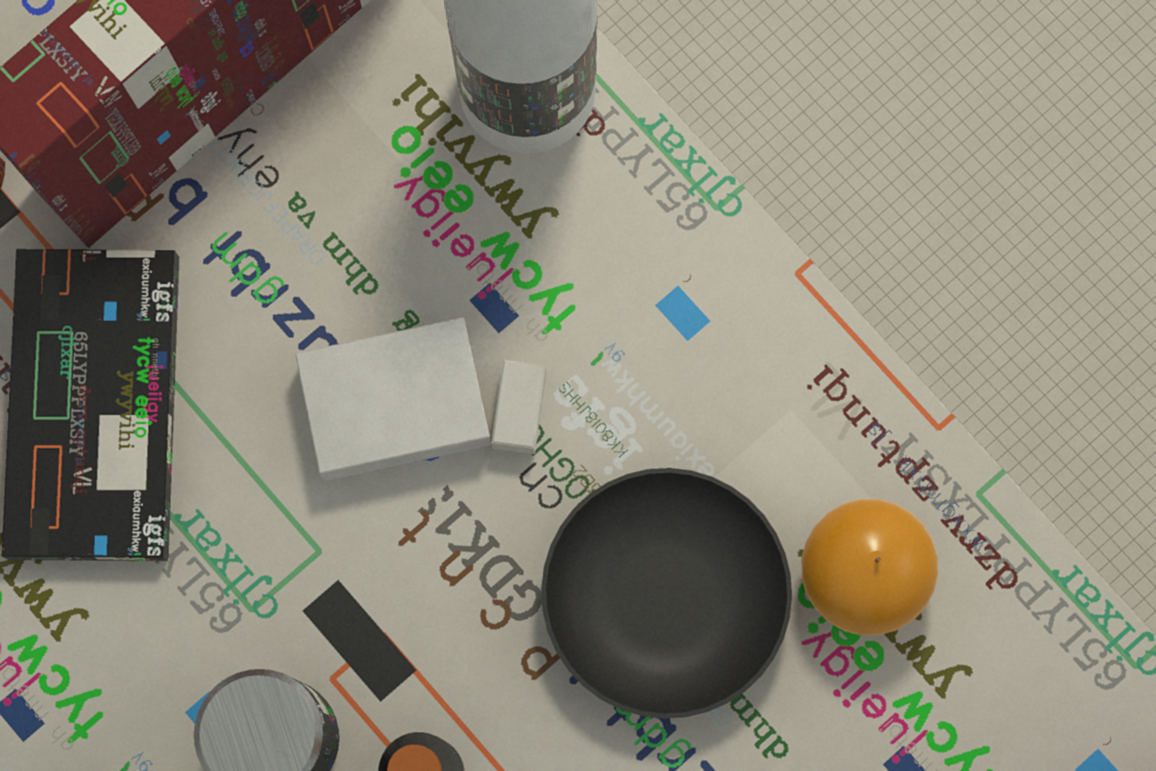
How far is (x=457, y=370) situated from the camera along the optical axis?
1.532 meters

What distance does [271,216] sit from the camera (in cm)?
158.5

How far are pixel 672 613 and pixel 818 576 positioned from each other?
0.342 ft

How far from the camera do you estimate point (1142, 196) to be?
2368mm

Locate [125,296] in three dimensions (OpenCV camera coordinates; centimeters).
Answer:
(-28.3, -5.6, 155.5)

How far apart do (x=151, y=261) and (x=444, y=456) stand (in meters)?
0.221

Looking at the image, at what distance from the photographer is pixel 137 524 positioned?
5.019 ft

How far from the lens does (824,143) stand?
7.798ft

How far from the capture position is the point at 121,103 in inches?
56.03

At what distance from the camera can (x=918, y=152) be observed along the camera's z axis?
93.52 inches

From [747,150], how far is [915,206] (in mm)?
169

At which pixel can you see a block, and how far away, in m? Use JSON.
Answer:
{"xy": [518, 406], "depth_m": 1.538}

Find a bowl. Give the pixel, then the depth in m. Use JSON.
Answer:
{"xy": [666, 593], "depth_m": 1.540}

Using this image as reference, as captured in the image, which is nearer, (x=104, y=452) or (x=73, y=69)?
(x=73, y=69)

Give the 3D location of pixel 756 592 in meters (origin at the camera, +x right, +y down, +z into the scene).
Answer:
(0.110, 0.128, 1.531)

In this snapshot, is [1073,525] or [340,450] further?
[1073,525]

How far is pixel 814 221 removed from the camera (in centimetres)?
236.4

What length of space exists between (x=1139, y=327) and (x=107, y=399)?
45.31 inches
